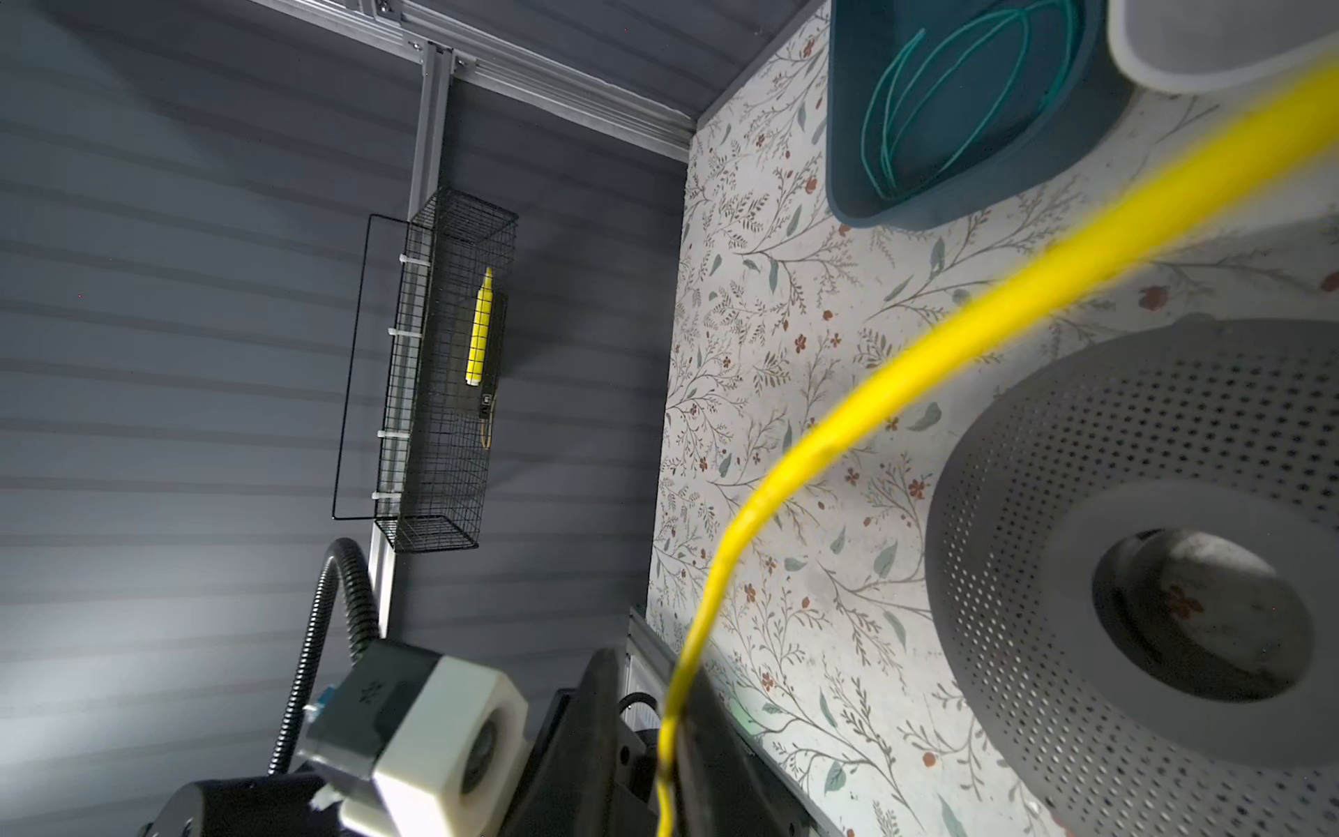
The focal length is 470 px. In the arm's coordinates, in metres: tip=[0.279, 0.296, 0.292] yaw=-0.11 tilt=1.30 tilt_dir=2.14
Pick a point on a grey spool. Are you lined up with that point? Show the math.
Grey spool: at (1169, 431)
Going straight down, the gripper lands at: (1231, 636)
Error right in the image: about 0.028 m (measured parallel to the ground, though from here the point appears left of the landing spot)
Error up in the image: about 0.068 m
Image right, in the arm's axes = (cos(yaw), sin(yaw)) = (cos(-0.11), sin(-0.11)) = (0.994, -0.110)
Image up, in the arm's axes = (-sin(yaw), cos(yaw)) = (0.110, 0.994)
Move = error right * image right + error up * image up = 0.028 * (0.994, -0.110) + 0.068 * (0.110, 0.994) = (0.035, 0.065) m
Target = tip + move = (0.279, 0.296) + (0.035, 0.065) = (0.314, 0.361) m
Distance to move = sqrt(0.035^2 + 0.065^2) = 0.074 m
Lined up (within 0.02 m)? 0.074 >= 0.02, so no
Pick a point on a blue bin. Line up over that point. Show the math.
Blue bin: at (1029, 144)
Going straight down, the gripper lands at: (1231, 636)
Error right in the image: about 0.021 m (measured parallel to the ground, though from here the point appears left of the landing spot)
Error up in the image: about 0.216 m
Image right, in the arm's axes = (cos(yaw), sin(yaw)) = (cos(-0.11), sin(-0.11)) = (0.994, -0.110)
Image up, in the arm's axes = (-sin(yaw), cos(yaw)) = (0.110, 0.994)
Move = error right * image right + error up * image up = 0.021 * (0.994, -0.110) + 0.216 * (0.110, 0.994) = (0.045, 0.212) m
Target = tip + move = (0.279, 0.296) + (0.045, 0.212) = (0.324, 0.508) m
Distance to move = sqrt(0.045^2 + 0.212^2) = 0.217 m
Lined up to begin with (within 0.02 m)? 0.217 >= 0.02, so no
